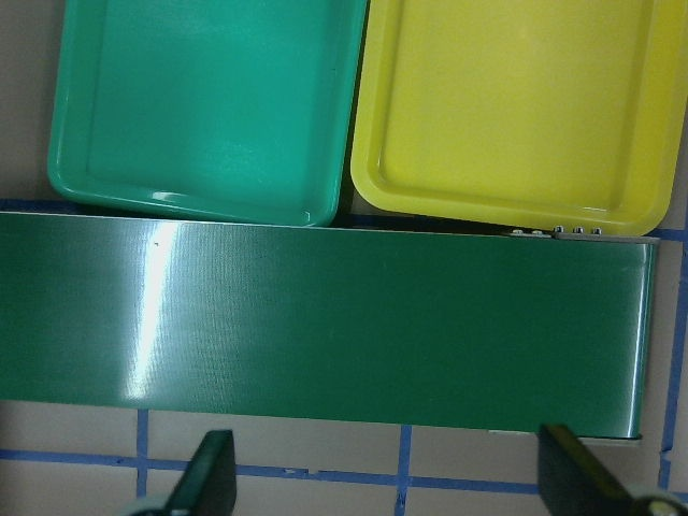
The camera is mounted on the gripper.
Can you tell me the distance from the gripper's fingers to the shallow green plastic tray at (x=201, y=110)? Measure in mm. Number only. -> 367
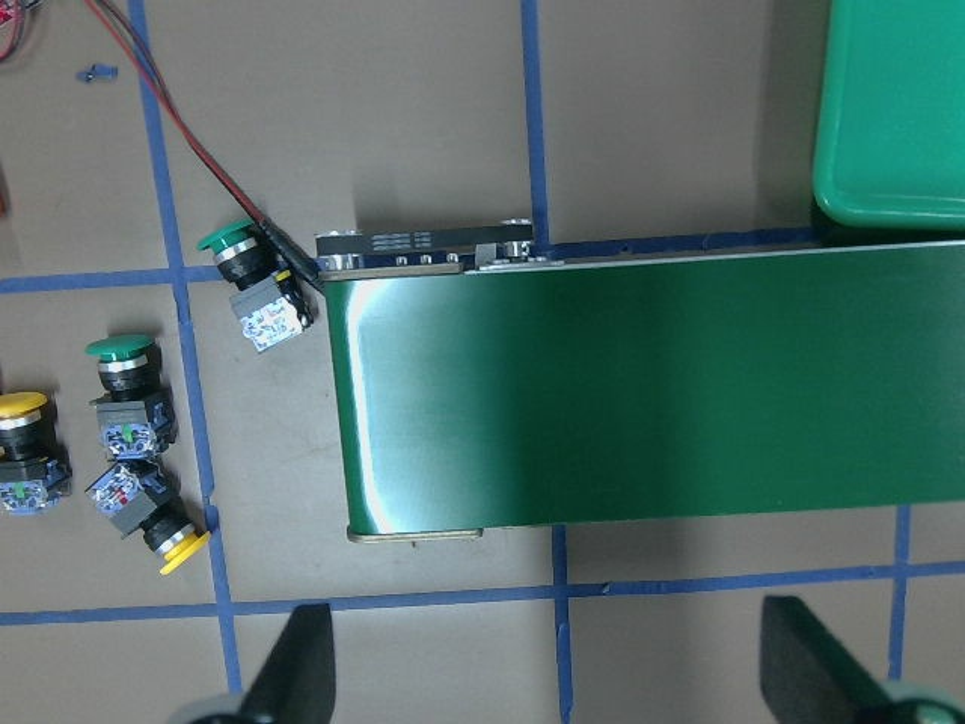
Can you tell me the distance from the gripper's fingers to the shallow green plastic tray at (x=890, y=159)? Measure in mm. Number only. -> 413
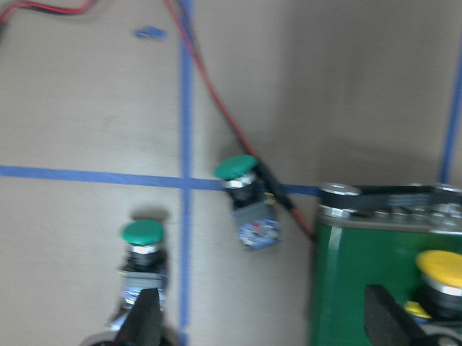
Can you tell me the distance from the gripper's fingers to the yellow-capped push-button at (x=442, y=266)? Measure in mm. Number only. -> 164
